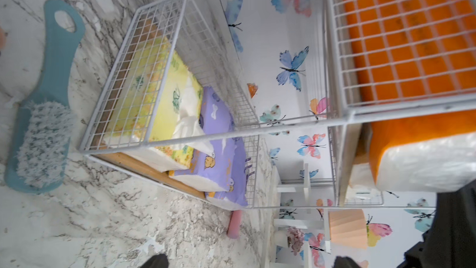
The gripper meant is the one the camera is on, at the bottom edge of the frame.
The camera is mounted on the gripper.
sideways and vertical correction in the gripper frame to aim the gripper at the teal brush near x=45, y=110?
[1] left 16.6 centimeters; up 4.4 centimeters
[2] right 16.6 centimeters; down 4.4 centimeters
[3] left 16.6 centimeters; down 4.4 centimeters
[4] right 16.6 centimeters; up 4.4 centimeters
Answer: [1] left 16.6 centimeters; up 4.4 centimeters
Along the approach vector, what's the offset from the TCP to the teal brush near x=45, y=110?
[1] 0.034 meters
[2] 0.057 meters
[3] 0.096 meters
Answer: [3] 0.096 meters
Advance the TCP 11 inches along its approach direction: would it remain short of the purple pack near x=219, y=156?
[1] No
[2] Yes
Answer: [1] No
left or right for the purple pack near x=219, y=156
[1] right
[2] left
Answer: [2] left
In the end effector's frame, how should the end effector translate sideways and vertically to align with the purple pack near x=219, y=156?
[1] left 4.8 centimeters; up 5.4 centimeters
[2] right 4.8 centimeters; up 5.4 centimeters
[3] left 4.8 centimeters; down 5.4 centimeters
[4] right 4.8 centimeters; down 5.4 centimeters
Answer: [3] left 4.8 centimeters; down 5.4 centimeters
